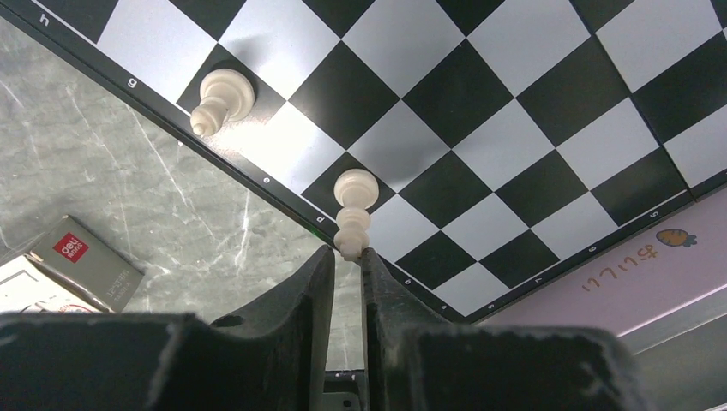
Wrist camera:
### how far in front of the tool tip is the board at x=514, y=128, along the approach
~4.1 centimeters

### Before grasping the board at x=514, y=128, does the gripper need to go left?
no

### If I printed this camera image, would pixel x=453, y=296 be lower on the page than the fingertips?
yes

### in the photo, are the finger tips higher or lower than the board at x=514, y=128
lower

